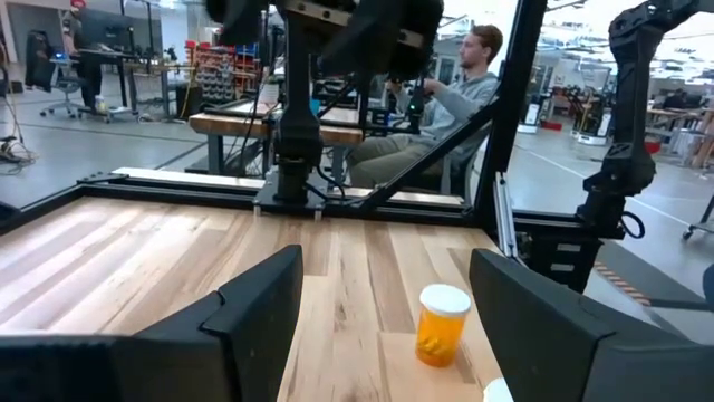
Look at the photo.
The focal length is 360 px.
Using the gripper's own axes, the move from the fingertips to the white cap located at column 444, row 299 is 6.9 cm to the right, 14.4 cm down and 19.2 cm forward.
